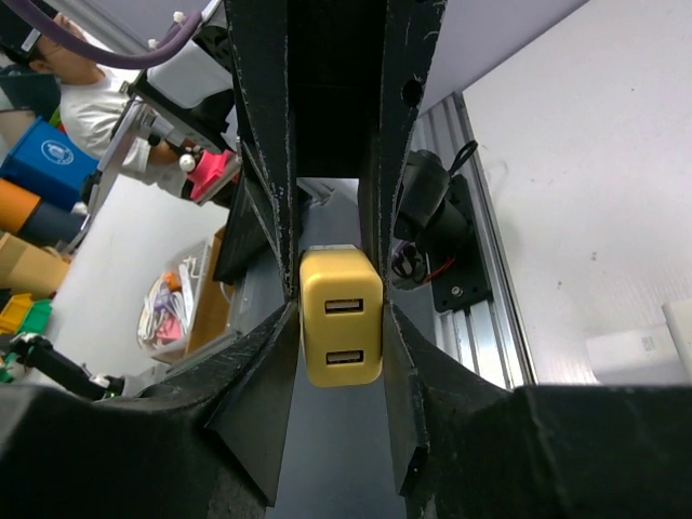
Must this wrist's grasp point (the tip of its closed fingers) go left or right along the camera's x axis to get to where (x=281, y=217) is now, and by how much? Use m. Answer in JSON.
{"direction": "left", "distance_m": 0.021}

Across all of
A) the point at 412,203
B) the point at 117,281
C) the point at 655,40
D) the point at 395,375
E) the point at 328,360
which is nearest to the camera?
the point at 395,375

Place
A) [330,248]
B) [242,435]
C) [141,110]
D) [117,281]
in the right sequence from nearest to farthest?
[242,435], [330,248], [141,110], [117,281]

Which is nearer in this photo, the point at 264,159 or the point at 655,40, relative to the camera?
the point at 264,159

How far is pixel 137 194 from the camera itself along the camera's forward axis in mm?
2264

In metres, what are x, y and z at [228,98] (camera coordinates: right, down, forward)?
(-0.146, -0.184, 0.492)

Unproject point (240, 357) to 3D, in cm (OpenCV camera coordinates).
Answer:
(-2.5, 2.2, 9.3)

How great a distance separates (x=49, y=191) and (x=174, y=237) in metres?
0.858

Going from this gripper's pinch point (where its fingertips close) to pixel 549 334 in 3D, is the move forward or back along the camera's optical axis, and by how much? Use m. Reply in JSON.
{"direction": "forward", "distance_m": 0.255}

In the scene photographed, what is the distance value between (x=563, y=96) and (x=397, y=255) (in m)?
0.292

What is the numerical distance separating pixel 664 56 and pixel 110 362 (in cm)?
172.2

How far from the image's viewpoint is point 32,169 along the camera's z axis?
190.1cm

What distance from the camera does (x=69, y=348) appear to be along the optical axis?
1.852m

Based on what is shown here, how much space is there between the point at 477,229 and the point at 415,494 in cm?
47.4

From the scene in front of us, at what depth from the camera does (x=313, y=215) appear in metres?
0.853

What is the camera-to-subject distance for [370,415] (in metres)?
0.510

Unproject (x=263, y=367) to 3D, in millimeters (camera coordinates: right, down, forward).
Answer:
(-21, 25, 96)

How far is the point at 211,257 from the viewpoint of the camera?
127.0 centimetres

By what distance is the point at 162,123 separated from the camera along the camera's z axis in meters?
0.845

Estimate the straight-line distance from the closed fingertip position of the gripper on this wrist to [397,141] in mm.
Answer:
64

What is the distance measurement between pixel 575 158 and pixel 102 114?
1.286 metres

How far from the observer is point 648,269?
14.55 inches

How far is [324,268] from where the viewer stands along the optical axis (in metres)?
0.140

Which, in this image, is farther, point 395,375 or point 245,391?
point 395,375

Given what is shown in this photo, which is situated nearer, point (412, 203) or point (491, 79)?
point (412, 203)

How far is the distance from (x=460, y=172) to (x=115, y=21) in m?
0.553

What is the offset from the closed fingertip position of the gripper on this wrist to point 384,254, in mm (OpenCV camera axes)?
(16, -19, 8)
